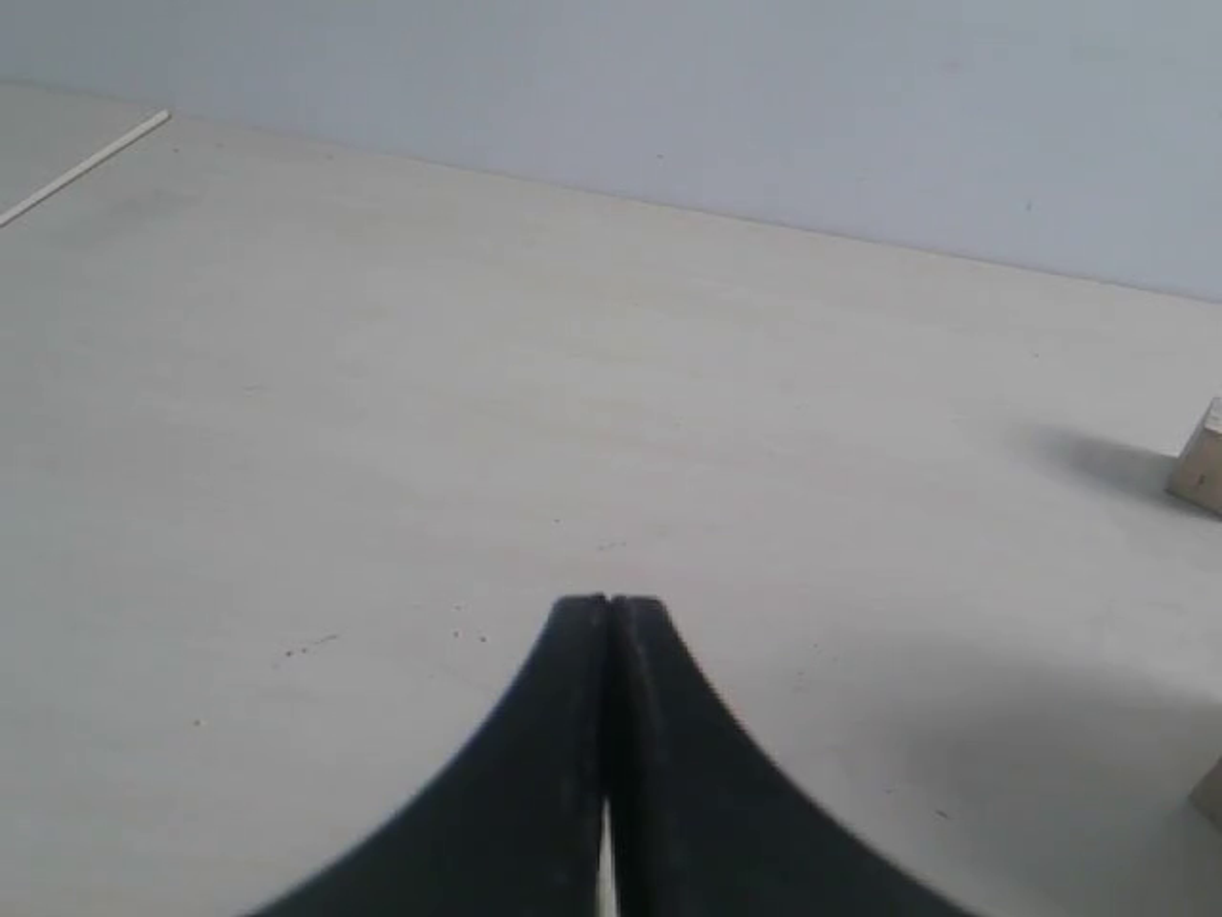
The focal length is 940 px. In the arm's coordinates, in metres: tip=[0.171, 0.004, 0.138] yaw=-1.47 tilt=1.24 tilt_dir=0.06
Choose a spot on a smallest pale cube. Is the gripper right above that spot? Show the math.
Smallest pale cube: pixel (1194, 482)
Where the gripper would land: below the image
Error right in the image ≈ 0.302 m
Error up in the image ≈ 0.258 m
Image right, in the arm's axes = (cos(yaw), sin(yaw)) = (cos(-1.47), sin(-1.47)) = (0.101, -0.995)
Image up, in the arm's axes = (-sin(yaw), cos(yaw)) = (0.995, 0.101)
Move = error right × image right + error up × image up = 0.302 × (0.101, -0.995) + 0.258 × (0.995, 0.101) = (0.287, -0.274) m
New position = tip + move = (0.171, 0.004) + (0.287, -0.274) = (0.458, -0.270) m
Length of the move = √(0.287² + (-0.274)²) = 0.397 m
Lined up (within 0.02 m)? 0.397 ≥ 0.02, so no
